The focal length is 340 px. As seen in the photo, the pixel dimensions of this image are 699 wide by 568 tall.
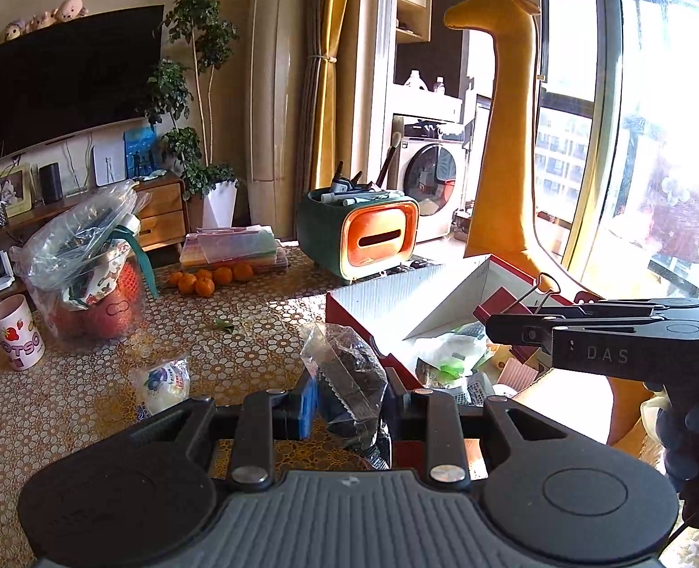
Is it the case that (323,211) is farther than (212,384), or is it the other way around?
(323,211)

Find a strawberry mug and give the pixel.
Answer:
(19, 339)

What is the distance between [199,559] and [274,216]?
74.09 inches

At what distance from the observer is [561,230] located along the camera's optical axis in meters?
2.212

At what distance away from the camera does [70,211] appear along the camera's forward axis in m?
0.362

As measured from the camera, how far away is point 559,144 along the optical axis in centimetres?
224.1

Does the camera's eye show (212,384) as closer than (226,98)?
Yes

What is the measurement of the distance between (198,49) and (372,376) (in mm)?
1913

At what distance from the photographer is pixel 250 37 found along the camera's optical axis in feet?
4.551

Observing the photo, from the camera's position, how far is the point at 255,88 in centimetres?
152.4

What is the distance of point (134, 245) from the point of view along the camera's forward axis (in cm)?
39.1

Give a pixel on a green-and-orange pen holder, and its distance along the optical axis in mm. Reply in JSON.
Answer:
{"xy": [360, 233], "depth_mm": 563}

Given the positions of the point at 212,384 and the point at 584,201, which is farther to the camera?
the point at 584,201

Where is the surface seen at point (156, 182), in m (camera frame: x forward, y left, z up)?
(1.467, 0.979, 0.525)

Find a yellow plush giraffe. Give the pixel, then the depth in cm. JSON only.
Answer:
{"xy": [506, 142], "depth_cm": 69.5}

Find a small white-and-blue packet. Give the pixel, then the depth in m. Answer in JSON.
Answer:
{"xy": [165, 386], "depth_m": 0.303}

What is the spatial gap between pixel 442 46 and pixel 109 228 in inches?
97.07

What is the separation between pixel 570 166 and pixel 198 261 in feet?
9.171

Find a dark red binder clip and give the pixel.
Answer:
[500, 307]

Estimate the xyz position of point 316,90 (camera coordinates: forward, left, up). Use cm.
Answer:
(148.6, 16.2, 96.2)

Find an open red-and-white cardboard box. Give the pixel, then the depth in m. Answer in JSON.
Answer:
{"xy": [384, 300], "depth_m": 0.418}

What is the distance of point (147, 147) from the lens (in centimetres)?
155.6

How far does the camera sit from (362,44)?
4.595 feet
